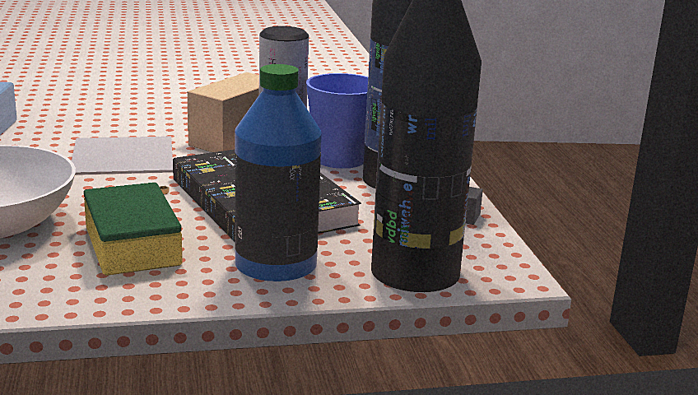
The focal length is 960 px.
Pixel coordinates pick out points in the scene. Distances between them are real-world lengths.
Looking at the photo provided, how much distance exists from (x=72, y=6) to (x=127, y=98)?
1.820 ft

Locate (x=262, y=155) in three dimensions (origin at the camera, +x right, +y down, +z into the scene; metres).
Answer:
(-0.068, -0.032, 0.751)

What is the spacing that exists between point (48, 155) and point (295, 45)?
0.28 meters

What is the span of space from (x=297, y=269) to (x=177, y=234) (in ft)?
0.34

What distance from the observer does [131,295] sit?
76.1 centimetres

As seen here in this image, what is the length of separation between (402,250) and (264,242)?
4.41 inches

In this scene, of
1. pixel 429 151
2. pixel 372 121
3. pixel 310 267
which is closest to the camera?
pixel 429 151

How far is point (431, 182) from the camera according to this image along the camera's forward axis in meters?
0.75

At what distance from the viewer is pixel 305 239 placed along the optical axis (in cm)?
79.0

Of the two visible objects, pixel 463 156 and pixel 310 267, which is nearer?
pixel 463 156

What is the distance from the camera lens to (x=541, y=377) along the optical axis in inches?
93.79

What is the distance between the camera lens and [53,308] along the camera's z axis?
2.418 feet

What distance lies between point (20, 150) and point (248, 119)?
0.28 meters

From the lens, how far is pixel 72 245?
0.84 m

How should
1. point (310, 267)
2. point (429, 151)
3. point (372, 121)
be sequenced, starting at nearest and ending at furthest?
point (429, 151) < point (310, 267) < point (372, 121)

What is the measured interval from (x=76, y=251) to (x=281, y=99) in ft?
0.76

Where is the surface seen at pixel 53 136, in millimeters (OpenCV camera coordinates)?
(-334, -69, 1087)

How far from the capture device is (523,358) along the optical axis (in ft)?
8.07

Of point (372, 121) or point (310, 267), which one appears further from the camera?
point (372, 121)

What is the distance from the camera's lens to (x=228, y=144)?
105.7 centimetres

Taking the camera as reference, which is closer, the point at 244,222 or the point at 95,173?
the point at 244,222

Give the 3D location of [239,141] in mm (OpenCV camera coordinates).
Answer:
(-86, -44, 762)

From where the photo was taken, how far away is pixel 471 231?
0.90 m
